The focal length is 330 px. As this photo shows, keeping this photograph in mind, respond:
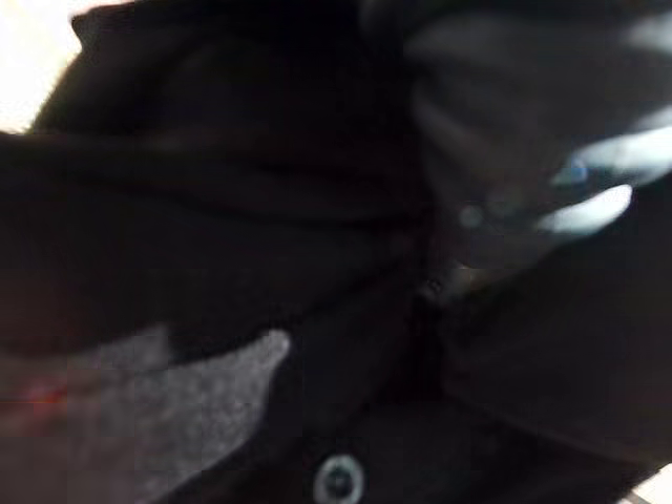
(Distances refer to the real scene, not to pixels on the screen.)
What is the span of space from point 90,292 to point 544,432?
0.400 feet

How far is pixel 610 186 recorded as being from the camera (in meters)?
0.07

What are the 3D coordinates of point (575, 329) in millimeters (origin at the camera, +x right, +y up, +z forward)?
(63, -16, 89)

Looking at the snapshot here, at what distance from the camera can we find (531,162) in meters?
0.07

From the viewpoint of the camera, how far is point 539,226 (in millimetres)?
81

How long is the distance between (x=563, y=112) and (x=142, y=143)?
3.53 inches

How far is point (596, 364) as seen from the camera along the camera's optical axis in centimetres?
8.8

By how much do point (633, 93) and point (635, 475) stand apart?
0.329ft

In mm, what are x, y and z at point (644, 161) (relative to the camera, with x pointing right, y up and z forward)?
(59, 22, 64)

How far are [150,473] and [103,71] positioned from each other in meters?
0.10

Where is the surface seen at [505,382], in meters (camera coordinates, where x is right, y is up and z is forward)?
(0.047, -0.032, 0.095)

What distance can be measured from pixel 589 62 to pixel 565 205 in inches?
1.23

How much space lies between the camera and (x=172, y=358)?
0.08 metres

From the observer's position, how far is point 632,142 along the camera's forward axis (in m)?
0.06

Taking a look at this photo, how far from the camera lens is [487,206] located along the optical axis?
0.08 metres

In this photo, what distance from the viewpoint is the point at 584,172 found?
0.07 metres

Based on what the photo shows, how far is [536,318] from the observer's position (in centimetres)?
9.3
